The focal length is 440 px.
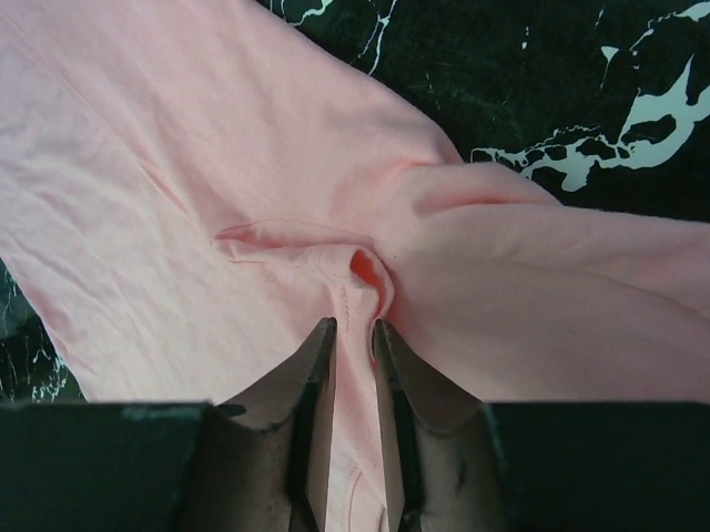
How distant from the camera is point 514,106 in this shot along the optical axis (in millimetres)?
128

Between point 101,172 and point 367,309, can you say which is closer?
point 367,309

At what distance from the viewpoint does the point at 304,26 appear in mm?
163

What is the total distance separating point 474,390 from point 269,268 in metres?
0.09

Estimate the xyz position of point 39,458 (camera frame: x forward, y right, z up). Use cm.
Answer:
(3.1, -2.3, -1.4)

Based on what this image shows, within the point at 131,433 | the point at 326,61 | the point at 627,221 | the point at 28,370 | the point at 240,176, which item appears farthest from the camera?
the point at 28,370

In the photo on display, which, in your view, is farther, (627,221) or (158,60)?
(158,60)

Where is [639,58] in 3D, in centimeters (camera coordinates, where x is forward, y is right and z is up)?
(10.8, 7.1, 5.4)

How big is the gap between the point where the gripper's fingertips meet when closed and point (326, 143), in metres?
0.07

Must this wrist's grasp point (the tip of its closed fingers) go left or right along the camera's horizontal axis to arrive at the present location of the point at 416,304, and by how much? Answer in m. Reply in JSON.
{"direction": "right", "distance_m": 0.021}

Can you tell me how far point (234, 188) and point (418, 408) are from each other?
0.490 ft

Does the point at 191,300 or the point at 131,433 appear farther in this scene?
the point at 191,300

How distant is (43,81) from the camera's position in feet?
0.94

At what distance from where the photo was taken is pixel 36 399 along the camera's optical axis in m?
0.45

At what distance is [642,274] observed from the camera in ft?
0.35

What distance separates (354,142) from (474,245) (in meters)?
0.06

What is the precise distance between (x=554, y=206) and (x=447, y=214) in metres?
0.03

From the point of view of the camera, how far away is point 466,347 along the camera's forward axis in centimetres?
14.2

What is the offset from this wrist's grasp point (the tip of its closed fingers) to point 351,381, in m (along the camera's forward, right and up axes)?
(0.025, -0.002, -0.025)

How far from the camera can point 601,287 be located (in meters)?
0.11

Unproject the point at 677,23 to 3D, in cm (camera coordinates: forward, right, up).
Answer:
(10.3, 7.6, 5.9)

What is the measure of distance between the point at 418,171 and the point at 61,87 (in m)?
0.26

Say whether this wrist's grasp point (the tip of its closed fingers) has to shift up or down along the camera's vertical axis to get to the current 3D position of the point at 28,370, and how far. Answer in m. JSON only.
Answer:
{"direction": "down", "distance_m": 0.084}

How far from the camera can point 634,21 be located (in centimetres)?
10.8

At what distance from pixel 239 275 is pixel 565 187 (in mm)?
149

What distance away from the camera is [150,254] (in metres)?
0.25

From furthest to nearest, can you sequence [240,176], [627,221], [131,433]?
[240,176] → [627,221] → [131,433]
